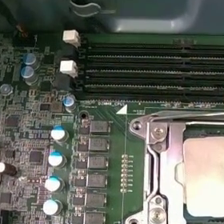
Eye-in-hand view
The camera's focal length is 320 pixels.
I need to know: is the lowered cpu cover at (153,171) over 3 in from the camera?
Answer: yes
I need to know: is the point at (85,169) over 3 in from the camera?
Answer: yes
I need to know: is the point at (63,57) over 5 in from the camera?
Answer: yes
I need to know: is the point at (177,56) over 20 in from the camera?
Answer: no
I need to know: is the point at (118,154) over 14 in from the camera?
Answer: no
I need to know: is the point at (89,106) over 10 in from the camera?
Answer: no
